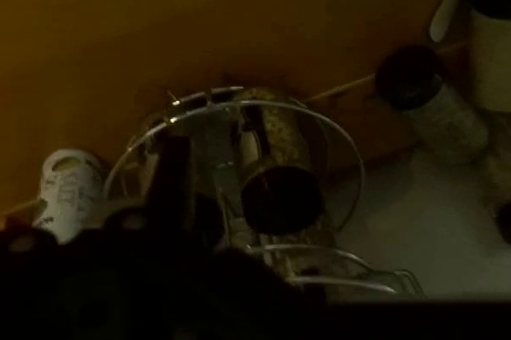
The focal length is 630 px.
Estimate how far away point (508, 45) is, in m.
0.380
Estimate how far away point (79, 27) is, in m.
0.370
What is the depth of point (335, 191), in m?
0.493
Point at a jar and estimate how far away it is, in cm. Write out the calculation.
Pixel: (416, 89)
Endpoints: (412, 126), (454, 89)
Size in pixels = √((454 − 412)² + (126 − 89)²) = 56 px
Real size ≈ 3.7 cm
Distance from the camera = focal length × real size / size in pixels = 630 × 3.7 / 56 = 41.6 cm
